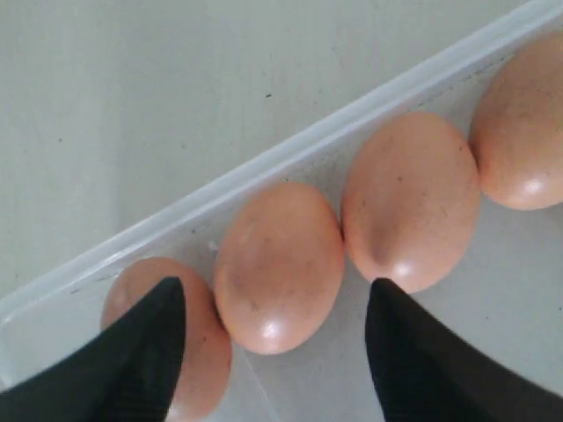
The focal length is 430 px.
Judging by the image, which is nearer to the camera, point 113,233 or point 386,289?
point 386,289

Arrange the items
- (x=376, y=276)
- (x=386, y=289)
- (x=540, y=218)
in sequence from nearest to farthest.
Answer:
(x=386, y=289), (x=376, y=276), (x=540, y=218)

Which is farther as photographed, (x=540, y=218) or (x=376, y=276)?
(x=540, y=218)

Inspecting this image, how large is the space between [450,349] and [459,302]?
9.4 centimetres

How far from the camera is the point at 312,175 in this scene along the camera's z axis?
0.172 metres

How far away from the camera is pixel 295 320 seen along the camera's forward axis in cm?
13.2

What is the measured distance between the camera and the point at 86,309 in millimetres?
183

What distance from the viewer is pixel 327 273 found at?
0.135 meters

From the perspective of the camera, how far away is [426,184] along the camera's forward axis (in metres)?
0.124

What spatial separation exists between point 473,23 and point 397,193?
8.4 centimetres

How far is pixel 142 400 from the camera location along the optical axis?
0.085 meters

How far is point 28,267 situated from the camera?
0.184 m

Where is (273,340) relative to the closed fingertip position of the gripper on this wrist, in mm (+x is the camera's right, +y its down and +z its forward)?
(-2, 14, 14)

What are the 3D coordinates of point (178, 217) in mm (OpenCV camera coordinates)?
(-42, 10, 178)

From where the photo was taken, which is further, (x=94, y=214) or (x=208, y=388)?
(x=94, y=214)

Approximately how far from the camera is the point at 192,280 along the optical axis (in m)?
0.150

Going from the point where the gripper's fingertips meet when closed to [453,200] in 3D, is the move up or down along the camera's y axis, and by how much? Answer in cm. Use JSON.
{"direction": "up", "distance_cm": 3.0}

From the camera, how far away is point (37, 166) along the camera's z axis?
184mm

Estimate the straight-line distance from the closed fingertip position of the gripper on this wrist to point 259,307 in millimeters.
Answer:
14

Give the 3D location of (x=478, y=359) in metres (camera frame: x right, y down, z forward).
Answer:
(0.036, 0.030, 0.079)

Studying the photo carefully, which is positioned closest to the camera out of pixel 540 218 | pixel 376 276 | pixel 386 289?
pixel 386 289

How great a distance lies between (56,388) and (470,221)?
0.363ft

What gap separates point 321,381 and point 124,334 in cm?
11.0

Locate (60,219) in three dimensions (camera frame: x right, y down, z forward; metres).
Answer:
(-0.092, 0.011, 0.183)

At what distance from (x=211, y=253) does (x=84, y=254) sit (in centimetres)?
5.4

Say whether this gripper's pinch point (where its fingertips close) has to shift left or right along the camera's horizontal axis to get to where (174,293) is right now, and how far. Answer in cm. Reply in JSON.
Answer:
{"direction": "left", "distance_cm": 2.5}

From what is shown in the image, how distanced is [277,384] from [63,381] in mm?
120
